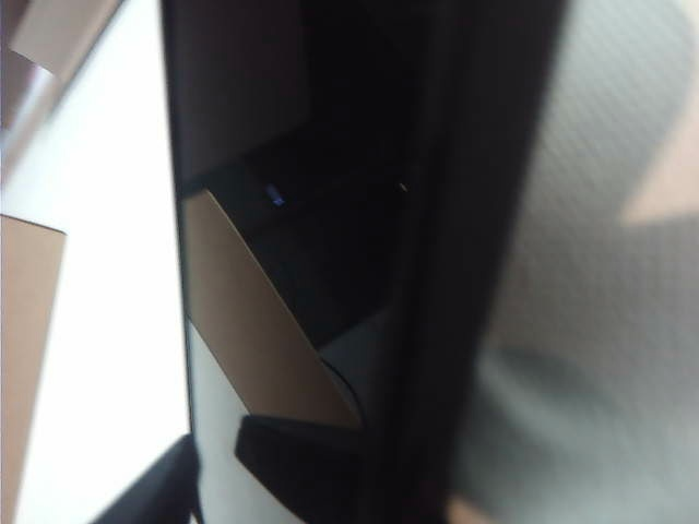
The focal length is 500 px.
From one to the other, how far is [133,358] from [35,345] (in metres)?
0.160

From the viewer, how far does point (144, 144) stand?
300 millimetres

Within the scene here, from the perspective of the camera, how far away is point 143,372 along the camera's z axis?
218 millimetres

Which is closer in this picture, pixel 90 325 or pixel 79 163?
pixel 90 325

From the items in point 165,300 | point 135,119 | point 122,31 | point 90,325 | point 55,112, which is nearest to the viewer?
point 165,300

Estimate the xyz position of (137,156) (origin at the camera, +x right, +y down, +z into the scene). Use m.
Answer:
(-0.133, -0.063, 0.304)

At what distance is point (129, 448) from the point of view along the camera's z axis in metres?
0.209

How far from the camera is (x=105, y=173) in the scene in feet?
1.126

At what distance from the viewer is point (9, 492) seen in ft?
0.981

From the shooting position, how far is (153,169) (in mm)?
276

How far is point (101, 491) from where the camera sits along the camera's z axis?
0.217 metres

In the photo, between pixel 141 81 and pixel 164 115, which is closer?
pixel 164 115

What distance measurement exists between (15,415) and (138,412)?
0.543 feet

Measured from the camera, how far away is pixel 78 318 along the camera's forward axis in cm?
30.4

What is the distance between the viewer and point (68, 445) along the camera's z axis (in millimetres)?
260

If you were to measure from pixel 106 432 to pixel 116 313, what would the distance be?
0.061 meters

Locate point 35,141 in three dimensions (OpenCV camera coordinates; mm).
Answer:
(-386, -143, 600)

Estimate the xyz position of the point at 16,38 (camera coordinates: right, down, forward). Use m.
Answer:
(-0.398, -0.260, 0.580)

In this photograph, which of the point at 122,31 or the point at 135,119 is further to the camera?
the point at 122,31

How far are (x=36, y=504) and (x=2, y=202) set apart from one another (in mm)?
535

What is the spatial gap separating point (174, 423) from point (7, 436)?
0.198 metres

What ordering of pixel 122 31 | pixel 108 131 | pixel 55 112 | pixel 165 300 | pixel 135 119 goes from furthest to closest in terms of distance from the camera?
pixel 55 112 → pixel 122 31 → pixel 108 131 → pixel 135 119 → pixel 165 300

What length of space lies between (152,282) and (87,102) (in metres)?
0.292
